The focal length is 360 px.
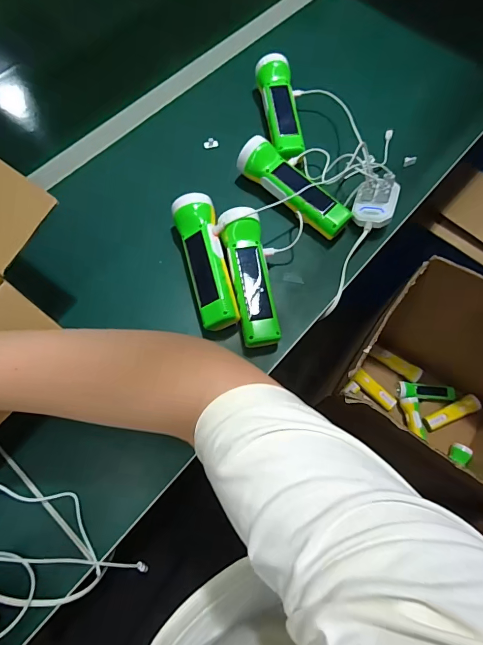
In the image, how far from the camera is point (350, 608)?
0.139 m

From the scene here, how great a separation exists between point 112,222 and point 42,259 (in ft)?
0.346

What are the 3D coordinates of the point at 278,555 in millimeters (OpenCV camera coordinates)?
(18, 114, 179)

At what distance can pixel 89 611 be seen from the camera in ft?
1.531

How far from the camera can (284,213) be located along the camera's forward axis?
489 mm

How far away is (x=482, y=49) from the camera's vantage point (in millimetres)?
677

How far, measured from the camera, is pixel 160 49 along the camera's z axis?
0.708 metres

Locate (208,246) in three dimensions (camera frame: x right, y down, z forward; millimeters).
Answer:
(-40, -91, 436)

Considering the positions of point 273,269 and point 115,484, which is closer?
point 115,484

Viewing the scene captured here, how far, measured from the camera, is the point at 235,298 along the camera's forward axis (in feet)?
1.399

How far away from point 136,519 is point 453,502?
0.627m

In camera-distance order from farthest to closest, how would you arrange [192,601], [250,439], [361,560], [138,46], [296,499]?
[138,46], [192,601], [250,439], [296,499], [361,560]

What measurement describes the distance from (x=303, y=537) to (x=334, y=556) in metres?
0.017

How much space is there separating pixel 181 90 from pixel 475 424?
116.4 centimetres

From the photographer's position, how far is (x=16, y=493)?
365 mm

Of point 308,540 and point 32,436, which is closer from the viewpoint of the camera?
point 308,540

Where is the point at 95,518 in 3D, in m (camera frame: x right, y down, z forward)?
(-0.148, 0.198, 0.367)

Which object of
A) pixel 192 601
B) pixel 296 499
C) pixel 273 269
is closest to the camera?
pixel 296 499

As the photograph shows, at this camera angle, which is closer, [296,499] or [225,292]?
[296,499]

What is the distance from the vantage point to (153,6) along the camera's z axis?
2.314 feet

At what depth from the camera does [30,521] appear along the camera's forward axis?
0.362 m

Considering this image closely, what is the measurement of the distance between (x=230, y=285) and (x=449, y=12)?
2.306ft

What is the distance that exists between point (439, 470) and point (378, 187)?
58.2 centimetres
